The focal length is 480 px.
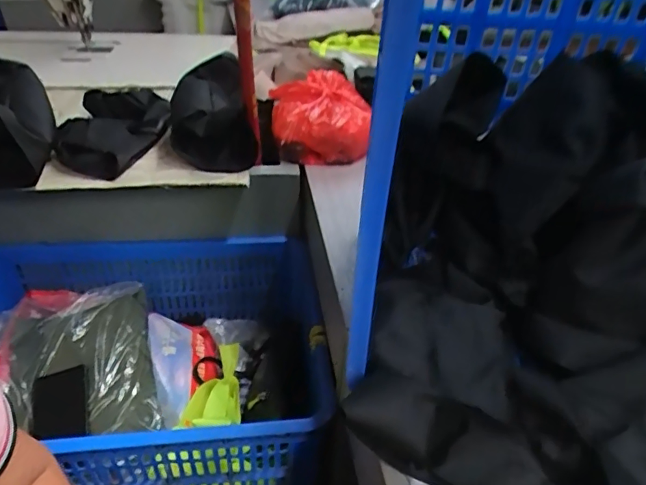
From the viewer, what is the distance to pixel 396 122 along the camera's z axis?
0.351m

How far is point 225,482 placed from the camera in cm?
67.0

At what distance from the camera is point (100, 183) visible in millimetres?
767

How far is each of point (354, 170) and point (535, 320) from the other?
436mm

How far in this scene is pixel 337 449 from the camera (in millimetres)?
666

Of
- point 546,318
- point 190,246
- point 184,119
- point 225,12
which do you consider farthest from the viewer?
point 225,12

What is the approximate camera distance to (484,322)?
0.490 m

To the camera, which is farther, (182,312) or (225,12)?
(225,12)

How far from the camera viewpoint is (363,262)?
0.416 metres

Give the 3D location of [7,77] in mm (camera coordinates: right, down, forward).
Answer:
(-503, -264, 765)

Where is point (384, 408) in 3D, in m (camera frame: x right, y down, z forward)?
(0.048, 0.130, 0.377)

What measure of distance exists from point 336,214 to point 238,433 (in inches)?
13.25

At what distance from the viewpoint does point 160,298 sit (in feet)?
3.097

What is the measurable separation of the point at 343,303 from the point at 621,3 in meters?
0.444

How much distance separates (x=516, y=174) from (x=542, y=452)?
25.8 cm

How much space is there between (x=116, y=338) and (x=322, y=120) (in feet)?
1.675

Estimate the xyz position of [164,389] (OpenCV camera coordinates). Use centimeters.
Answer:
(-26.7, 24.7, 80.6)

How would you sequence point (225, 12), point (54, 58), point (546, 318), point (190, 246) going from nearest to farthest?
1. point (546, 318)
2. point (190, 246)
3. point (54, 58)
4. point (225, 12)

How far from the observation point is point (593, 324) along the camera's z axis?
449 millimetres

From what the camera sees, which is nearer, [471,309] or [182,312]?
[471,309]

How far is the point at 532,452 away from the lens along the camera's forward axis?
0.395m

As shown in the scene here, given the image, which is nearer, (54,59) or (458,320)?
(458,320)

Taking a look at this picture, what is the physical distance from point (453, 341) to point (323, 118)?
1.627 feet
